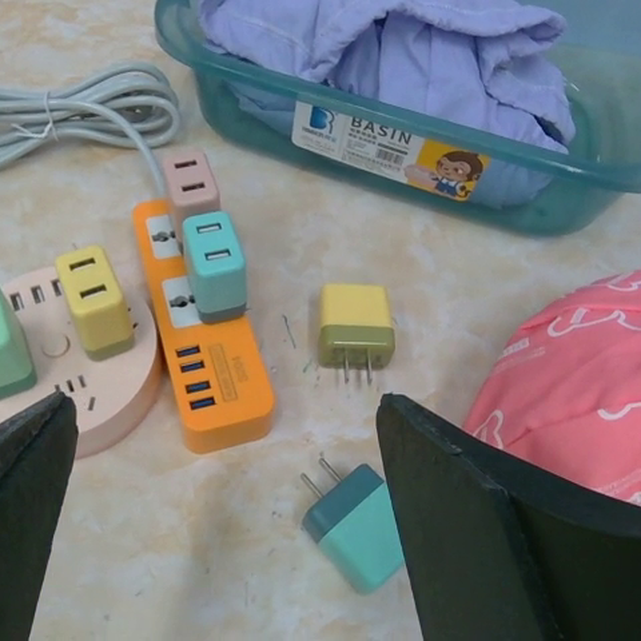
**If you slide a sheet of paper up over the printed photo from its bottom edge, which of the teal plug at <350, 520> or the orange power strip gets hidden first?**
the teal plug

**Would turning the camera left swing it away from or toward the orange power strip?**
toward

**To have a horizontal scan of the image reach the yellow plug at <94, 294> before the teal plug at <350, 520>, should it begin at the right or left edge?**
left

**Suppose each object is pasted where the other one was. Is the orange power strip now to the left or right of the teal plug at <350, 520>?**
right

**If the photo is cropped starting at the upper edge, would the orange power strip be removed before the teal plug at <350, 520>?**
yes

